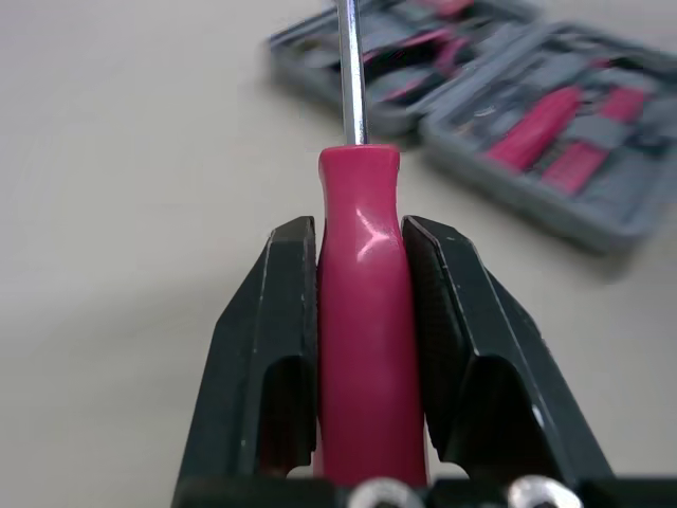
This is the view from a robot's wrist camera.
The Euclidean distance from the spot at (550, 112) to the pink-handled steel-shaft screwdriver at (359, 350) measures 229 mm.
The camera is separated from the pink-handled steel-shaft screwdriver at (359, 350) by 70 mm.
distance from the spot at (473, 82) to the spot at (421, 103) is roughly 42 mm
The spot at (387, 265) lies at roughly 79 mm from the camera.
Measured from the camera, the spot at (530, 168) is 216 mm away.
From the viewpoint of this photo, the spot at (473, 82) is 243 mm away.
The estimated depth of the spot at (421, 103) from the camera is 228 mm.
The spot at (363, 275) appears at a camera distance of 77 mm.
